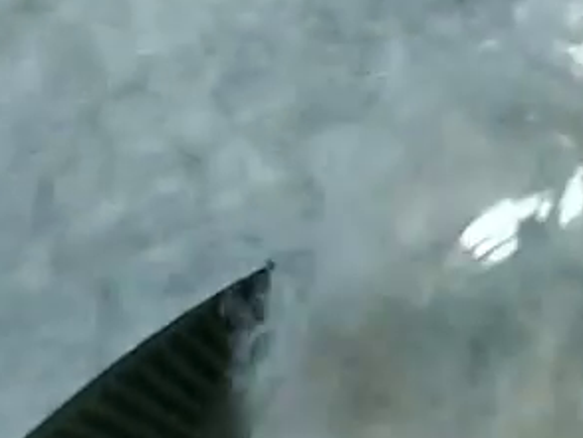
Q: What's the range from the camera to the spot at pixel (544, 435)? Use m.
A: 0.128
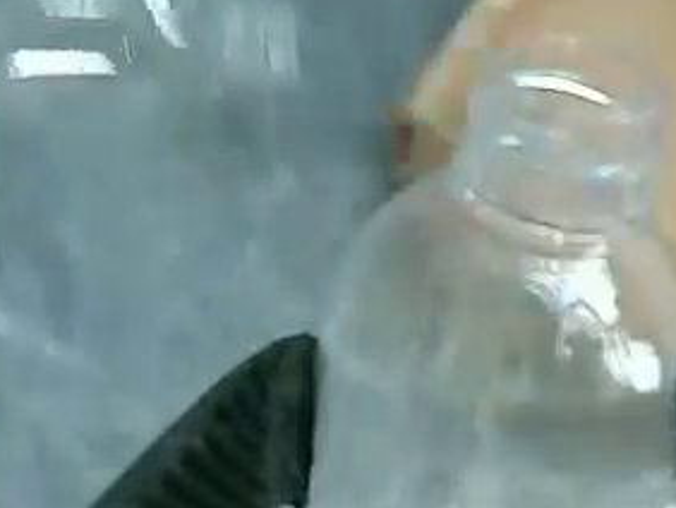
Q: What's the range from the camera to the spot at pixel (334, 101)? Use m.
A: 0.248
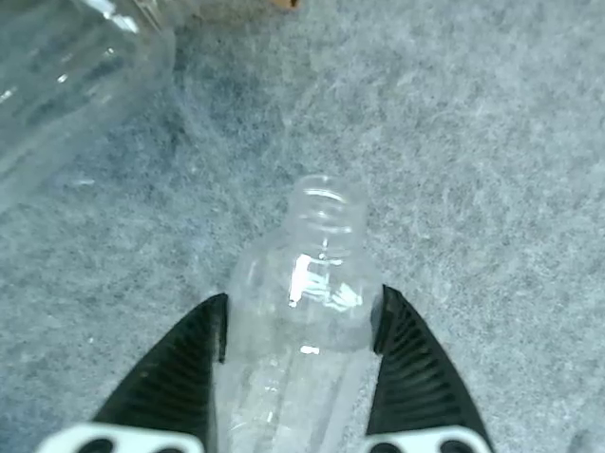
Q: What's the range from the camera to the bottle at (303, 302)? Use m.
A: 0.141
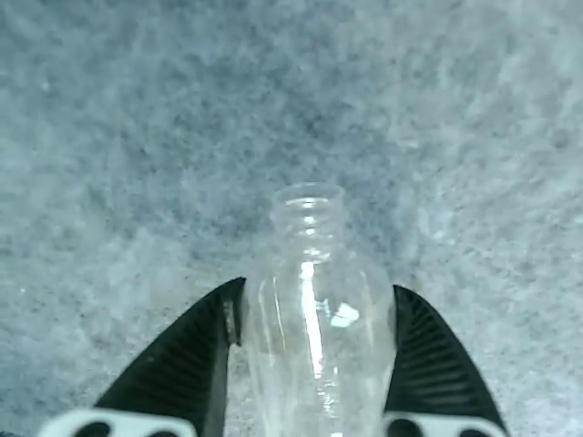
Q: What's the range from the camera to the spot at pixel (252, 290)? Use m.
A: 0.126
